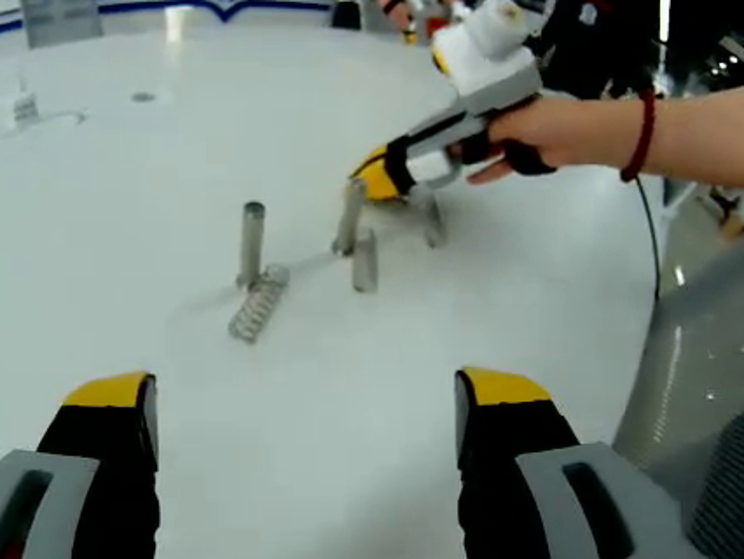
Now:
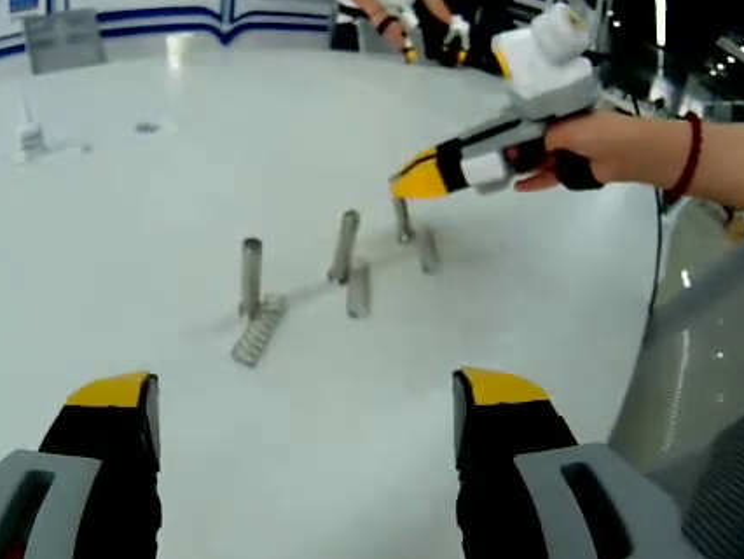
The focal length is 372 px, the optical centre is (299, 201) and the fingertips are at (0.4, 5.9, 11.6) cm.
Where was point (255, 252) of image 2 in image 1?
[257, 218]
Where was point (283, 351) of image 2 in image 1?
[284, 327]
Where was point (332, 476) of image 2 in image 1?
[336, 462]
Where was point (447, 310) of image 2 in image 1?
[453, 289]
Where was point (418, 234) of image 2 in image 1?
[423, 206]
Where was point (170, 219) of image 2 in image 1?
[166, 187]
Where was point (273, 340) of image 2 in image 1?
[274, 314]
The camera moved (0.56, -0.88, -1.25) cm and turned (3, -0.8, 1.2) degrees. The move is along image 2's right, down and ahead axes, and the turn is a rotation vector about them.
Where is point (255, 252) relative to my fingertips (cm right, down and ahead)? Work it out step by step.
In image 1: (257, 218)
Lens distortion: small
Without the rotation = (257, 218) rotated by (-3, 0.8, -1.2) degrees = (263, 238)
Parallax in y = 238 - 252 = -14 px
Pixels from centre = 238 - 201 = 37 px
Depth = (focal length * move down - pixels from centre * move ahead) / parallax = (372 * (-0.88) - 37 * (-1.25)) / (-14) = (-327.36 - (-46.25)) / (-14) = -281.11 / (-14) = 20.1 cm
Right of the camera = (x - centre x) * depth / focal length = (255 - 299) * 20.1 / 372 = -2.4 cm
Down from the camera = (y - centre y) * depth / focal length = (252 - 201) * 20.1 / 372 = 2.8 cm
From the fingertips = (right, down, depth) - fingertips = (-2.4, 2.8, 20.1) - (0.4, 5.9, 11.6) = (-2.8, -3.1, 8.5) cm
Between the fingers? no
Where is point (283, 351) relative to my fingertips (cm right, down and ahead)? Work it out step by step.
In image 1: (284, 327)
Lens distortion: small
Without the rotation = (284, 327) rotated by (-3, 0.8, -1.2) degrees = (292, 349)
Parallax in x = 292 - 283 = 9 px, too small to triangulate
Depth ≈ 21.4 cm
Right of the camera ≈ -1.0 cm
Down from the camera ≈ 9.2 cm
From the fingertips = (right, down, depth) - fingertips = (-1.0, 9.2, 21.4) - (0.4, 5.9, 11.6) = (-1.4, 3.3, 9.8) cm
Between the fingers? no
